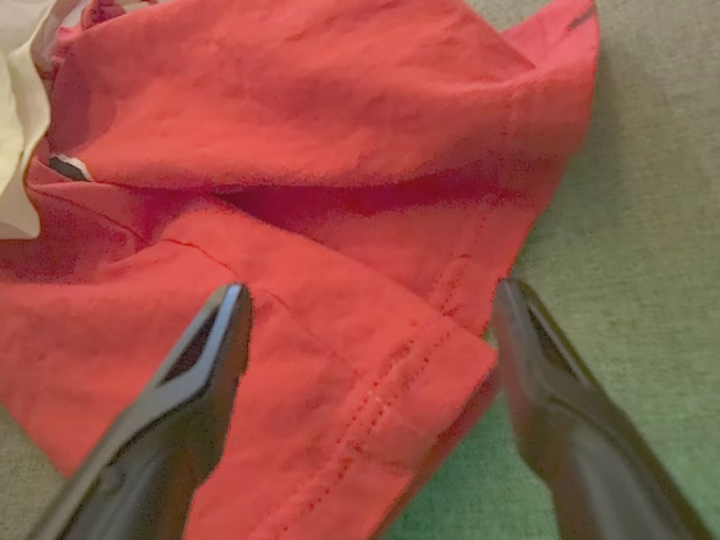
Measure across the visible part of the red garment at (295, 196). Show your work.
True size ≈ 15.9 cm
Edge pixels: (55, 462), (467, 8)
Apparent size = √((467 − 55)² + (462 − 8)²) = 613 px
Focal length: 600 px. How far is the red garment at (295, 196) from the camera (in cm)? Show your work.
Distance from the camera = focal length × true size / apparent size = 600 × 15.9 / 613 = 15.6 cm
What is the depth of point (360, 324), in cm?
13.3
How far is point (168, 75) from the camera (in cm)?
20.7
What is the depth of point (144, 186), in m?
0.189
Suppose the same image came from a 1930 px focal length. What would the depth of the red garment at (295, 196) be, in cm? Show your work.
Distance from the camera = focal length × true size / apparent size = 1930 × 15.9 / 613 = 50.1 cm
